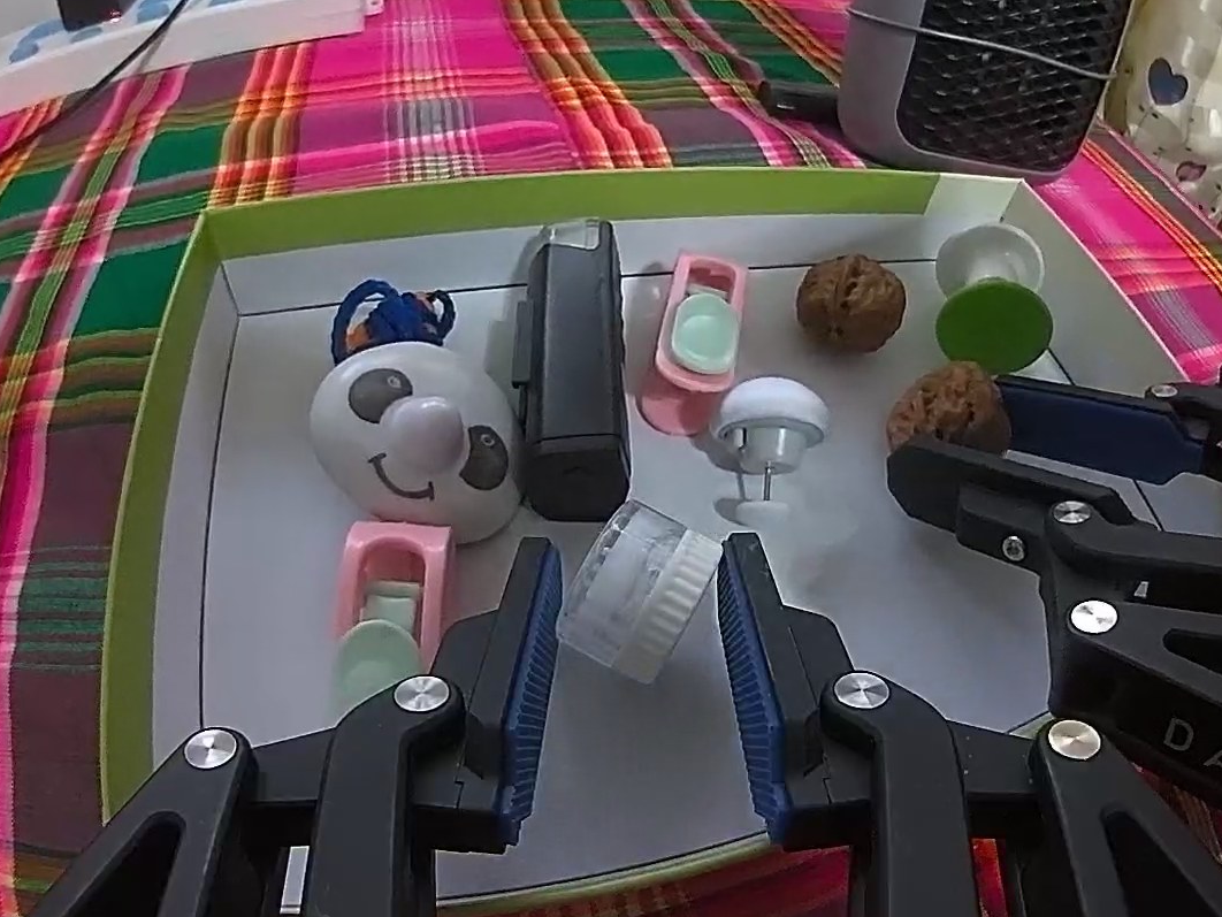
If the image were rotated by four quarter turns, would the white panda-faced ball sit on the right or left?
Left
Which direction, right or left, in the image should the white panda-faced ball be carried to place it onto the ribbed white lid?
Right
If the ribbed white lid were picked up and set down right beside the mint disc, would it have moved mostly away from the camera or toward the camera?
Away from the camera
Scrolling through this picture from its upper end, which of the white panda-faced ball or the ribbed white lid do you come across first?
The white panda-faced ball
